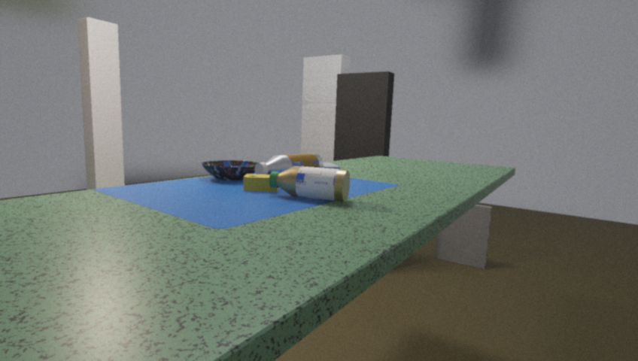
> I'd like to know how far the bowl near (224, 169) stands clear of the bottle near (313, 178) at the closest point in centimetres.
13.3
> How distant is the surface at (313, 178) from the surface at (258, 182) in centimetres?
13.3
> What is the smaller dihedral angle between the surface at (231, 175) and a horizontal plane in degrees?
41
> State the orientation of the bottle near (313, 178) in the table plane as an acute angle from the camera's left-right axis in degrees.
18
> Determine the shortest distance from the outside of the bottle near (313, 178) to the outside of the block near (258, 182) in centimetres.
1.2
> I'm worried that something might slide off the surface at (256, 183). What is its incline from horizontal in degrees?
90
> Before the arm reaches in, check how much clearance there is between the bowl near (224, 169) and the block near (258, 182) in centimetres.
5.7
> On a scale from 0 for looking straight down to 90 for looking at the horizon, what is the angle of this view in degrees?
81
